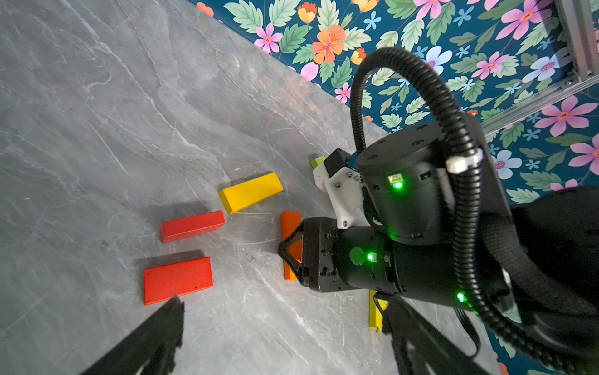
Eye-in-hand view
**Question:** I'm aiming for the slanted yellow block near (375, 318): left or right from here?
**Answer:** Right, that's it.

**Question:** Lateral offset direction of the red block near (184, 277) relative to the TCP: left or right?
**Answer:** The red block near (184, 277)? left.

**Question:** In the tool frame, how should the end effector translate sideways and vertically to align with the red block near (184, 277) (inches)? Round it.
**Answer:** Shift 4 inches to the left and 3 inches down.

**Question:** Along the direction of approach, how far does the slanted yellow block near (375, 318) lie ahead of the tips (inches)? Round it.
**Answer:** Approximately 6 inches.

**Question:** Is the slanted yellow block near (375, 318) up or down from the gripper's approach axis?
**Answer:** It's down.

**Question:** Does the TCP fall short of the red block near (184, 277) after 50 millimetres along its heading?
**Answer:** yes

